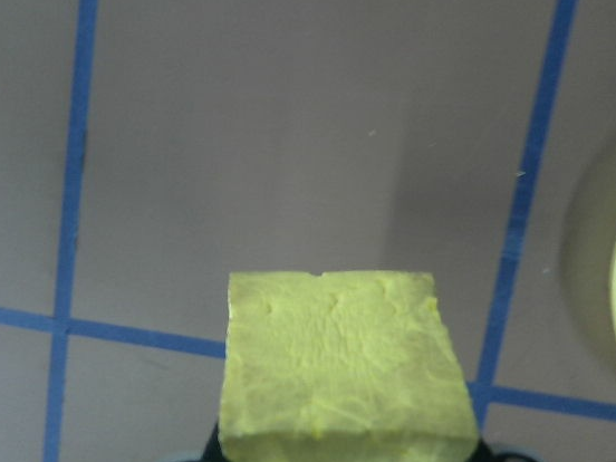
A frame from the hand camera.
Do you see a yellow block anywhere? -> yes
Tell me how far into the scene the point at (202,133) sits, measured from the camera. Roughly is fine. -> 274 mm
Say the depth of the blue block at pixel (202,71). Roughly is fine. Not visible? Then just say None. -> None
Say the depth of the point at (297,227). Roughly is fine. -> 279 mm
